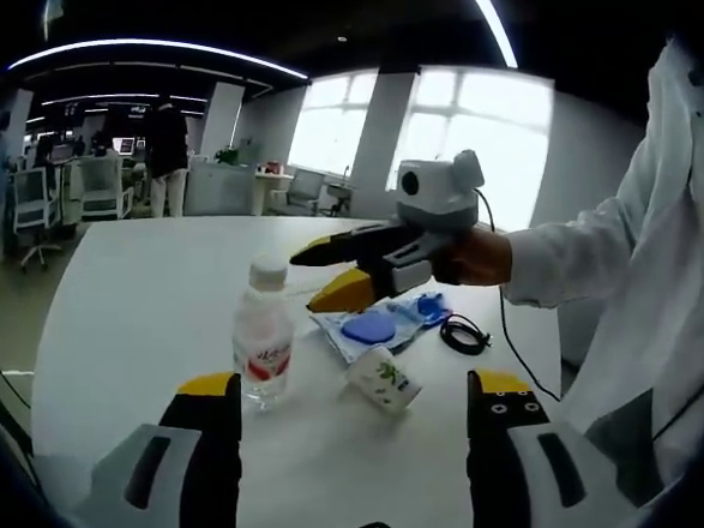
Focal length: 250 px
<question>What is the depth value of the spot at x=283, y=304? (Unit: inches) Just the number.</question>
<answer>8.6</answer>
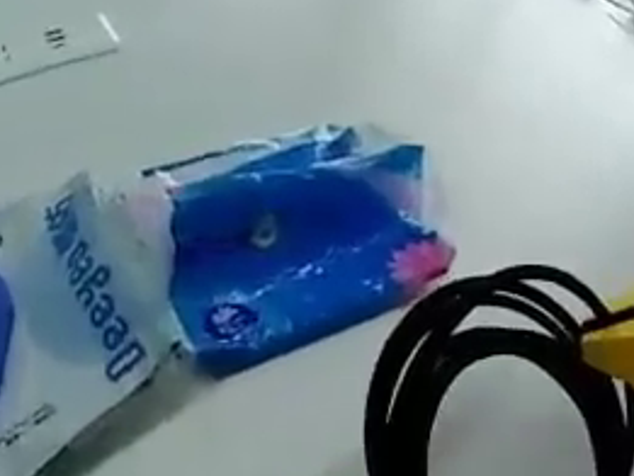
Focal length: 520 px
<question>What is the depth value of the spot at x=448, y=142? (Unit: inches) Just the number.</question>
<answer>12.6</answer>
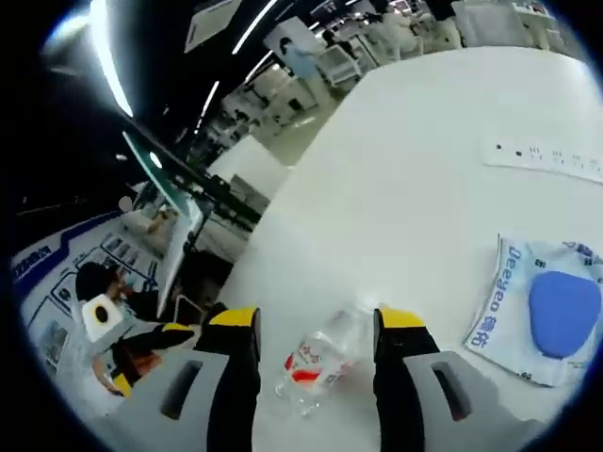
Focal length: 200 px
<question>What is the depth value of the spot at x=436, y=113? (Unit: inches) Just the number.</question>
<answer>11.1</answer>
